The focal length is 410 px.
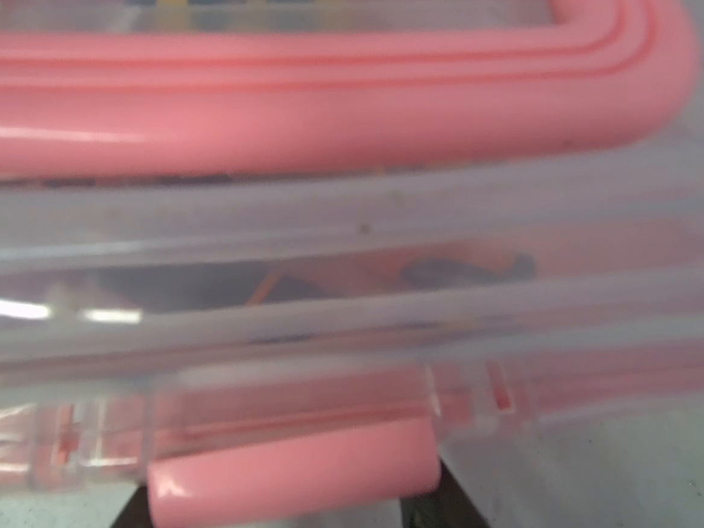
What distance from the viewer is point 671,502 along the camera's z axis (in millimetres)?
172

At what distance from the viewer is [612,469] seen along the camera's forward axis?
0.171 meters

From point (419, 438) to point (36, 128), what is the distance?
7.1 centimetres

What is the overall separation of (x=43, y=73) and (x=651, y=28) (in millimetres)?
81

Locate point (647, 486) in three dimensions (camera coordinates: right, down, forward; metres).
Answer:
(0.105, 0.075, 0.172)

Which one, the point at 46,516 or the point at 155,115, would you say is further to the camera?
the point at 46,516

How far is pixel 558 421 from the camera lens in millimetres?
170

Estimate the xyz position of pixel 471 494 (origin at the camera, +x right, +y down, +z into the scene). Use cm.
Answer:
(4.0, 7.5, 15.6)

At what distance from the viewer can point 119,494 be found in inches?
5.08

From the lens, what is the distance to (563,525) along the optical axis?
0.160 m

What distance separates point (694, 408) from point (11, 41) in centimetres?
24.0

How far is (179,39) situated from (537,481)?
175 mm

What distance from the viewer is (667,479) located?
0.175m

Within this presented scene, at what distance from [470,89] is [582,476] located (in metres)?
0.160

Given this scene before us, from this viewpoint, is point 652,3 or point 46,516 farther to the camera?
point 46,516

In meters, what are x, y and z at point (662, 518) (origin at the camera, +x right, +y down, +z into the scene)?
(0.108, 0.083, 0.169)

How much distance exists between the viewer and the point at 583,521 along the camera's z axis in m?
0.162

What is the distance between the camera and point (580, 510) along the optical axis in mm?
163

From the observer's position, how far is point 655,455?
0.177 metres

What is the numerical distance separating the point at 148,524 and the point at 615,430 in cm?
17.3
